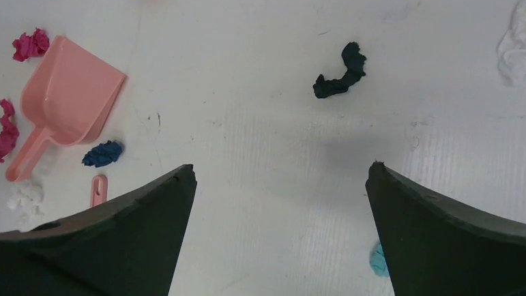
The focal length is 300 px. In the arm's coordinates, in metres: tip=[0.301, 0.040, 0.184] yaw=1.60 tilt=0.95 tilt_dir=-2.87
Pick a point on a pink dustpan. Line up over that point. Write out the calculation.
Pink dustpan: pixel (73, 86)
Going straight down, the gripper lands at: (333, 156)
Gap right in the picture ≈ -0.375 m
Gap up in the picture ≈ 0.096 m
Picture right, in the arm's axes = (cos(yaw), sin(yaw)) = (cos(1.60), sin(1.60)) = (-0.029, 1.000)
Picture up, in the arm's axes = (-sin(yaw), cos(yaw)) = (-1.000, -0.029)
Move = gap right * picture right + gap up * picture up = -0.375 * (-0.029, 1.000) + 0.096 * (-1.000, -0.029) = (-0.085, -0.378) m
New position = tip + move = (0.301, 0.040) + (-0.085, -0.378) = (0.216, -0.338) m
Distance to move = sqrt((-0.085)^2 + (-0.378)^2) = 0.387 m
Lined up already (within 0.02 m)? 0.387 >= 0.02, so no
